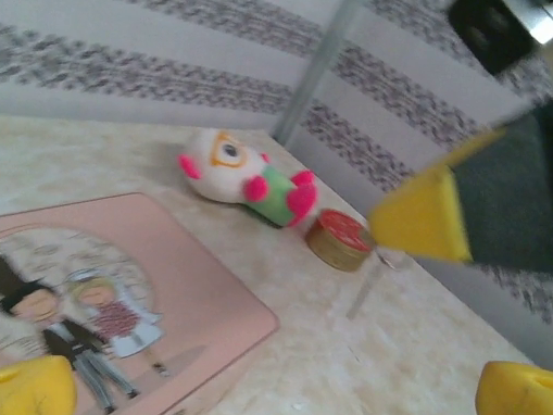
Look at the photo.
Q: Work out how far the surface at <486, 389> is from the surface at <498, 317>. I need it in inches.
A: approximately 29.5 in
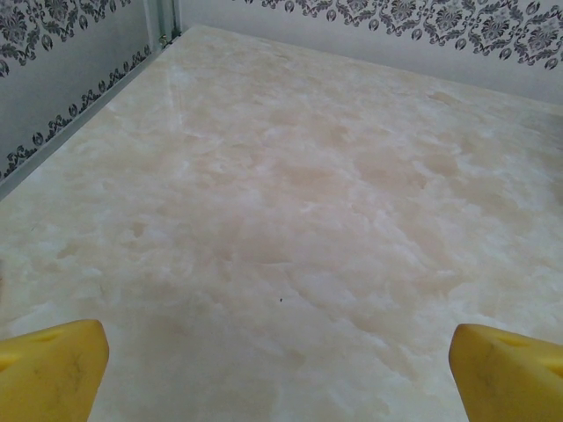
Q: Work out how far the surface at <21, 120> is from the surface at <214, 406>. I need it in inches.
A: approximately 13.1 in
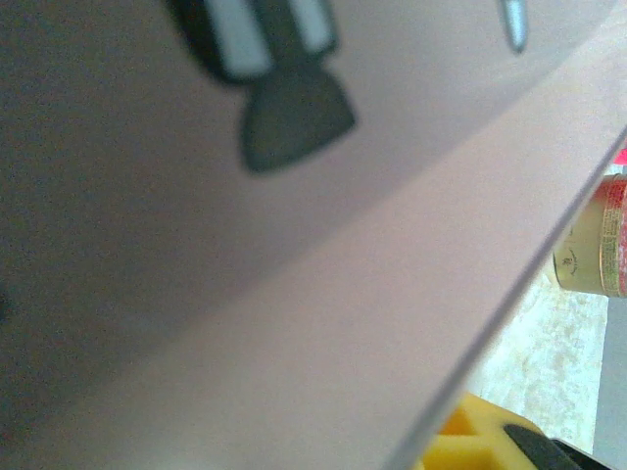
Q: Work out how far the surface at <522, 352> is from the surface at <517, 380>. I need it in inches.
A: approximately 0.8 in
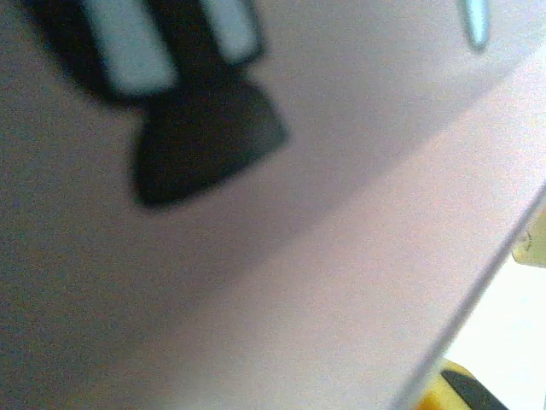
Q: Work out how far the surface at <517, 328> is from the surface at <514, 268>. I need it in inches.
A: approximately 2.5 in
